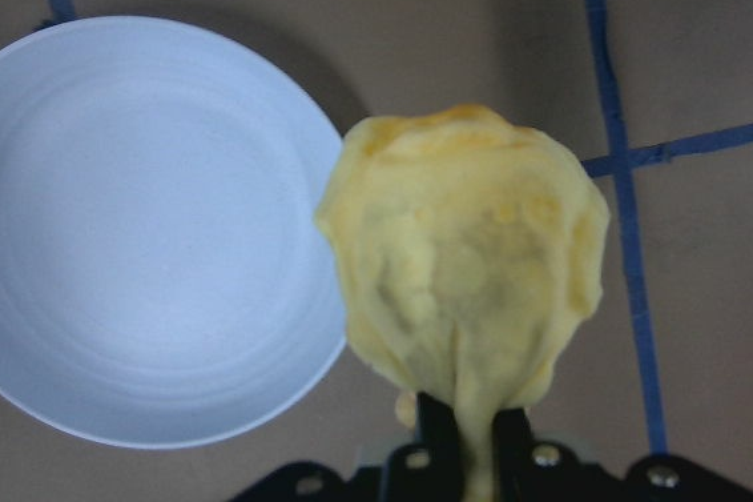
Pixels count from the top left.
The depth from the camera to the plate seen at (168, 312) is 29.0 cm.
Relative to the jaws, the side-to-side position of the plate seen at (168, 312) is 12.9 cm left.
